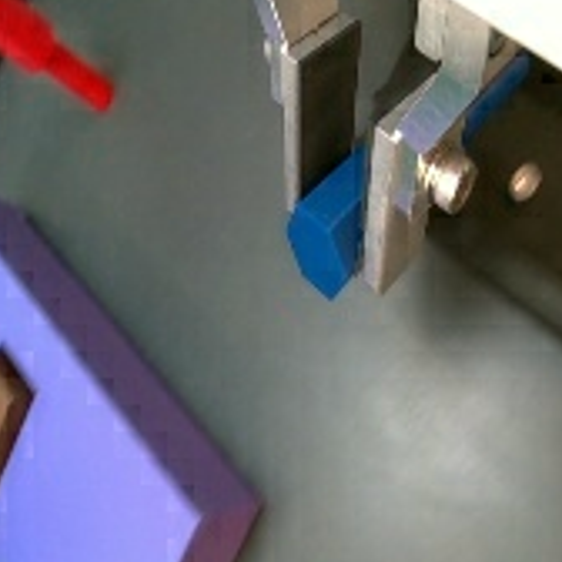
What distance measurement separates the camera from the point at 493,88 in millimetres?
185

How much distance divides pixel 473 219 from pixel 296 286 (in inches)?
3.40

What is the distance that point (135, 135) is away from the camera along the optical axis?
0.321 meters

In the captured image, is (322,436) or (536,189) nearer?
(536,189)

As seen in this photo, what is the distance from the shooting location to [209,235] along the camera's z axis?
0.285 metres

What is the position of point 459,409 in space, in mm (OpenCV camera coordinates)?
(75, 41, 213)

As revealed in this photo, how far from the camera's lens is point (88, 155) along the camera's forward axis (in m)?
0.337

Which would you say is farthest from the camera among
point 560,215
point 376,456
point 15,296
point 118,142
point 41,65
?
point 118,142

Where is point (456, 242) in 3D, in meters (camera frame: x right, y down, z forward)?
(0.063, -0.010, 0.185)

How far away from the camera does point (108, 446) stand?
0.226 meters

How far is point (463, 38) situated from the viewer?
0.345 feet

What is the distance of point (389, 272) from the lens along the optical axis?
5.46 inches

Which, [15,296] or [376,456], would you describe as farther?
[15,296]

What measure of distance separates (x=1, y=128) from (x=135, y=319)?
6.56 inches

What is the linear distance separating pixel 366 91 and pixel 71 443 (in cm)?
18.3

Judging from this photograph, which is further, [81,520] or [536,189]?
[81,520]

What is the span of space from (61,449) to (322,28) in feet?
0.597

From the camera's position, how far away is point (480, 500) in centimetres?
20.4

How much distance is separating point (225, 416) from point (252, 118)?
0.118m

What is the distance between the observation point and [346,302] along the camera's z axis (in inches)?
9.58

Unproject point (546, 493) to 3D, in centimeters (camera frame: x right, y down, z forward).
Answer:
(10.4, 6.2, 19.3)

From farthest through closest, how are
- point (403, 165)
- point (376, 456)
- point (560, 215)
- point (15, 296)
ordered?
point (15, 296) → point (376, 456) → point (560, 215) → point (403, 165)

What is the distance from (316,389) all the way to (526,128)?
12.4 centimetres
